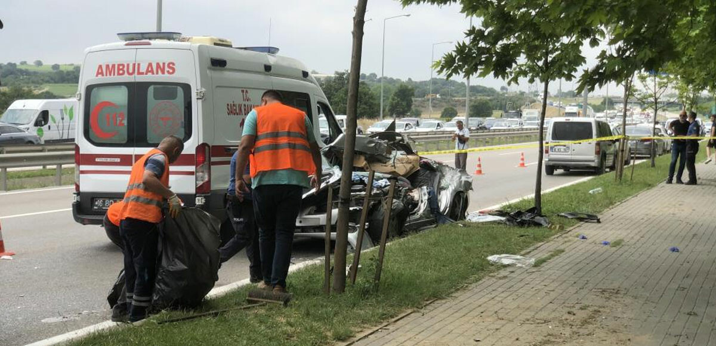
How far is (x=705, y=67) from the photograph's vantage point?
38.9 ft

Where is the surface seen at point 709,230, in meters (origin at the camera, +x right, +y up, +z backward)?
(5.31, -0.87, -11.74)

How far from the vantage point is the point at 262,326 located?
5.48m

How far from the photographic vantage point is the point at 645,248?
32.2 ft

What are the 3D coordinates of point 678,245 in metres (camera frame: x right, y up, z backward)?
(4.22, -0.95, -10.22)

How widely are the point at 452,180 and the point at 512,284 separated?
4330 millimetres

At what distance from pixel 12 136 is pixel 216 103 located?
26.1 m

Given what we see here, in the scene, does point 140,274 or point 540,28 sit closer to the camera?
point 140,274

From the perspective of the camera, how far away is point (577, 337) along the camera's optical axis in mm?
5570

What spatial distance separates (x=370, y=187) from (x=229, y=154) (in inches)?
136

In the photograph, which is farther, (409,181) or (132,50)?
(409,181)

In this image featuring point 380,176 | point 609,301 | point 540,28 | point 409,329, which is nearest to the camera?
point 409,329

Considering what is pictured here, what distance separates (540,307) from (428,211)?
4.73m

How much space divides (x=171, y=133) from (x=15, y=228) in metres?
3.67

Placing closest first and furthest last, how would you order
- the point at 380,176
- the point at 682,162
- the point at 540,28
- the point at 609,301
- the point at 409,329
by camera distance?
the point at 409,329 → the point at 609,301 → the point at 540,28 → the point at 380,176 → the point at 682,162

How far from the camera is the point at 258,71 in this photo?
10.2 meters

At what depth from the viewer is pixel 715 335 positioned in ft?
18.6

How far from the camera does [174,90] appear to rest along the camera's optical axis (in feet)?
30.1

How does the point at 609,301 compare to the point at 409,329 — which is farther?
the point at 609,301

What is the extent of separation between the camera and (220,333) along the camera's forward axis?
525 centimetres

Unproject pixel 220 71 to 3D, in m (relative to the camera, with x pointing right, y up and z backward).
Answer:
(-1.67, 1.24, -9.41)

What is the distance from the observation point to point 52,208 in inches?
539

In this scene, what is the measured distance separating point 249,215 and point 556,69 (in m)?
5.56
